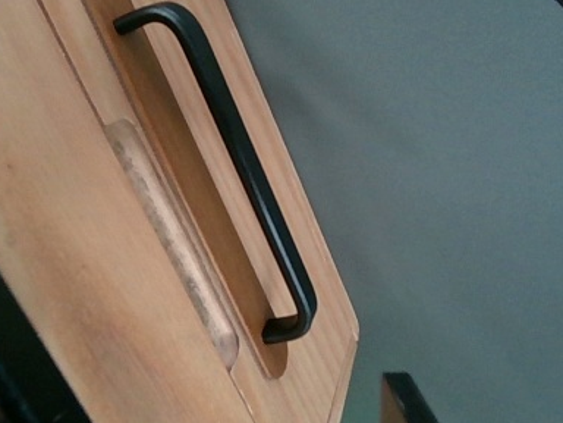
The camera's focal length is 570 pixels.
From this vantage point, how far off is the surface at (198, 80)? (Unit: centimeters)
23.2 centimeters.
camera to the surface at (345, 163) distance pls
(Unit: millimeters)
374 millimeters.
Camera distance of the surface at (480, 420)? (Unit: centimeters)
44.2 centimeters.
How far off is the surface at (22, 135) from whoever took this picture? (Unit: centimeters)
17.0 centimeters.
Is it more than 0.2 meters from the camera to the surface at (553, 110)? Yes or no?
Yes.
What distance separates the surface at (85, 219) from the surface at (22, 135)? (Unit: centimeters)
3.5 centimeters.
